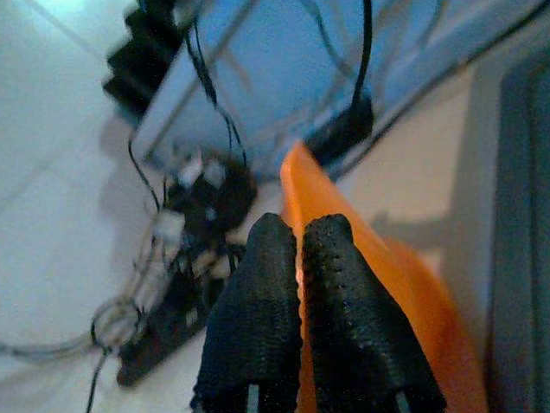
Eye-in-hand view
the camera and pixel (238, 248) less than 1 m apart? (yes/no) Yes.
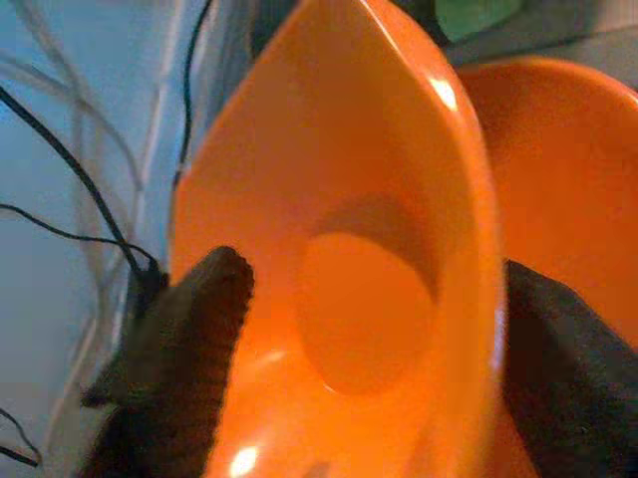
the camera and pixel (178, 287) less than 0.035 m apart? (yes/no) No.
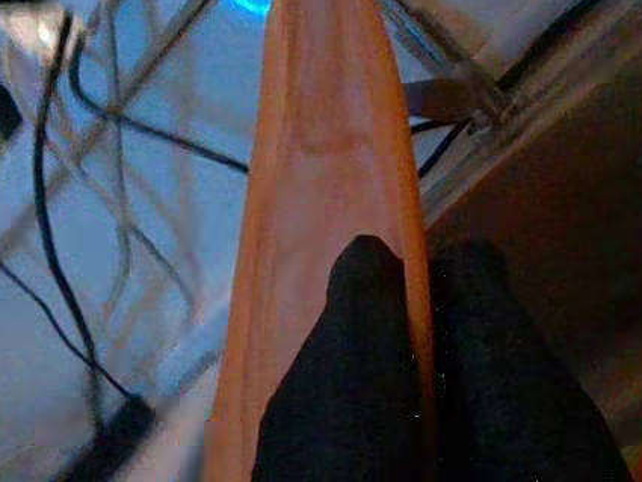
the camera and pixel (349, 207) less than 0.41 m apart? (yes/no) Yes.
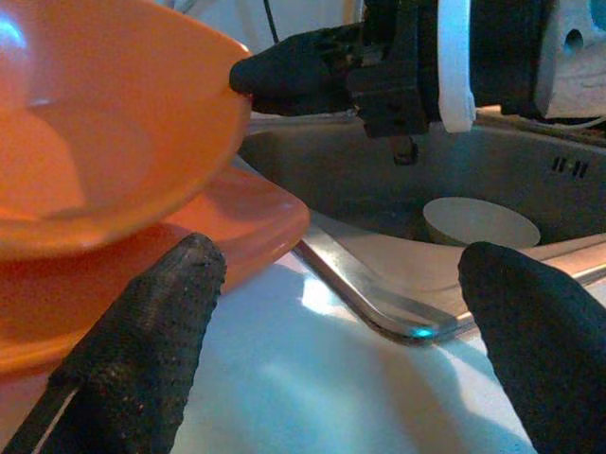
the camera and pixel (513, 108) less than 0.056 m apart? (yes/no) No.
